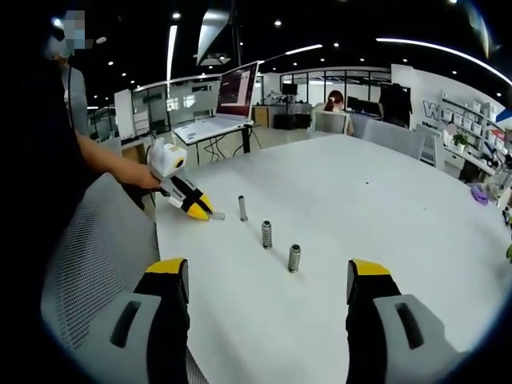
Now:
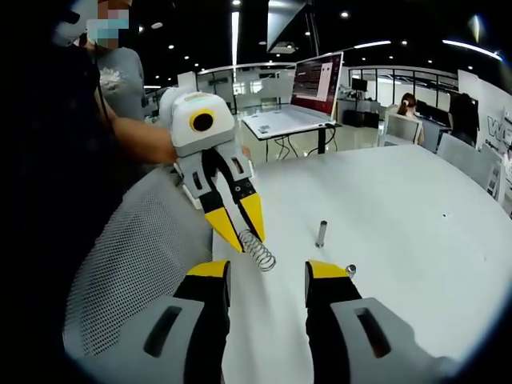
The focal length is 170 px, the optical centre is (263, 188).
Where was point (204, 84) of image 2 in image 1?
[139, 102]
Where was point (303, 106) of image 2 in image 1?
[227, 113]
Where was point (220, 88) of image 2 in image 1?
[154, 105]
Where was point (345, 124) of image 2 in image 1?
[276, 128]
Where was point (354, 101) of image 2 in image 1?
[285, 105]
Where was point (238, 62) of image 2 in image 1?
[172, 77]
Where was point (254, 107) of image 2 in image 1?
[188, 122]
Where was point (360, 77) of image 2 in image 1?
[291, 81]
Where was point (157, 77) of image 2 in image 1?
[95, 97]
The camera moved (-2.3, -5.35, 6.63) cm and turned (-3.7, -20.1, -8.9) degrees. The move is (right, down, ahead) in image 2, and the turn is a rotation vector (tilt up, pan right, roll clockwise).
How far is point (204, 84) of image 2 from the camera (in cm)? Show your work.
Match in image 1: (139, 102)
Lens distortion: too large to triangulate
Estimated depth ≈ 500.2 cm
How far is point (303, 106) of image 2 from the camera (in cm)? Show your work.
Match in image 1: (227, 113)
Lens distortion: too large to triangulate
Estimated depth ≈ 62.8 cm
